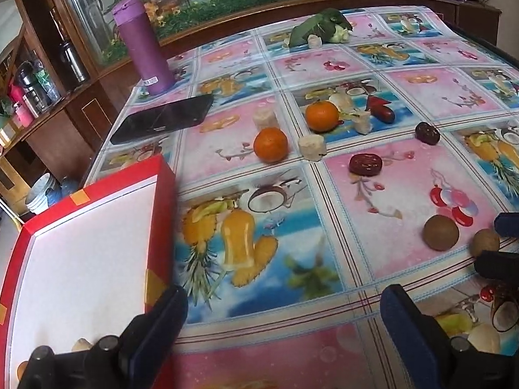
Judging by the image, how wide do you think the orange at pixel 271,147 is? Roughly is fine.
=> roughly 3 centimeters
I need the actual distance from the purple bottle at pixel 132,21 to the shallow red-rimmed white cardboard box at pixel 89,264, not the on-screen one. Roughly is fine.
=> roughly 43 centimeters
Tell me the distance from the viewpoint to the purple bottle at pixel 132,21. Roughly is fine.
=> roughly 34 centimeters
